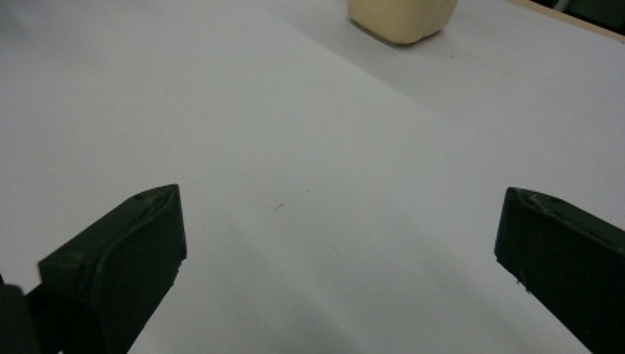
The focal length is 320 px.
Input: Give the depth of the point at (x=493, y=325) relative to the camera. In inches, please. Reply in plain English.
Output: Along the camera's viewing axis, the point at (x=493, y=325) is 5.8 inches out.
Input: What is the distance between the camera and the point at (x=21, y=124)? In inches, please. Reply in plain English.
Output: The point at (x=21, y=124) has a depth from the camera of 8.0 inches.
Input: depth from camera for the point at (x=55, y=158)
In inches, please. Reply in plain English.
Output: In camera coordinates, the point at (x=55, y=158) has a depth of 7.4 inches.
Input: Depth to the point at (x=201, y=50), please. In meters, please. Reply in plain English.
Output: The distance between the lens and the point at (x=201, y=50) is 0.268 meters.
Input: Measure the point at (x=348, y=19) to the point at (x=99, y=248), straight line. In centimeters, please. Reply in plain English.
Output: The point at (x=99, y=248) lies at a distance from the point at (x=348, y=19) of about 32.1 centimeters.
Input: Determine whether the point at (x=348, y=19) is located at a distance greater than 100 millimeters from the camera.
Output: Yep
